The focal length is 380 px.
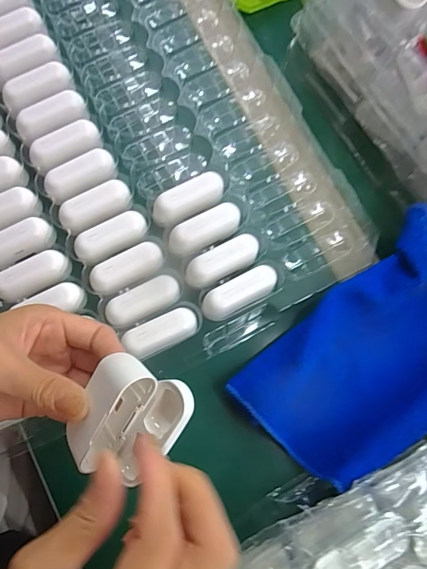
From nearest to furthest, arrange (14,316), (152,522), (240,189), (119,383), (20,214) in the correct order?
(152,522) < (119,383) < (14,316) < (20,214) < (240,189)

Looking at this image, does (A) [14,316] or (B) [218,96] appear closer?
(A) [14,316]

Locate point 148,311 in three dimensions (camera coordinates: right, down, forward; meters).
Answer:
(-0.055, 0.023, 0.300)

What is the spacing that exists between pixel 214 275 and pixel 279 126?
0.512 feet

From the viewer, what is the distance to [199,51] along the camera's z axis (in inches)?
14.93

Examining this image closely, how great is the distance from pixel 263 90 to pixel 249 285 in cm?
18.5

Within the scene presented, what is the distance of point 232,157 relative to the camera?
36.2 cm

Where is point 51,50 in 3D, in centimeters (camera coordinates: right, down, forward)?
(-14.9, -20.9, 34.3)

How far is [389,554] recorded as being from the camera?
247mm

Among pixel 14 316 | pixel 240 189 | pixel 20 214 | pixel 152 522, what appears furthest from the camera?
pixel 240 189

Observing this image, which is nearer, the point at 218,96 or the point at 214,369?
the point at 214,369

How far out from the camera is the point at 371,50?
13.91 inches

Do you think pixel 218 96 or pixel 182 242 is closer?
pixel 182 242

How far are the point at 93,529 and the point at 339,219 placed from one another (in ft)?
1.001

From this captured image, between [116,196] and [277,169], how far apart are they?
0.148 meters

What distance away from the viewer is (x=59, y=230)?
0.324m

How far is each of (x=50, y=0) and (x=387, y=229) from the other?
39.0cm

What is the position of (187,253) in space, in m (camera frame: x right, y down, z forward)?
(-0.024, -0.024, 0.317)

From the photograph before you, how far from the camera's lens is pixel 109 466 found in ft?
0.497

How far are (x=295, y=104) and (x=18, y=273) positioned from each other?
27.7 cm

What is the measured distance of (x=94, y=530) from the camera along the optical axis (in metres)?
0.146

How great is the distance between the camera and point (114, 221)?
0.312 meters

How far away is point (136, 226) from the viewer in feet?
1.030
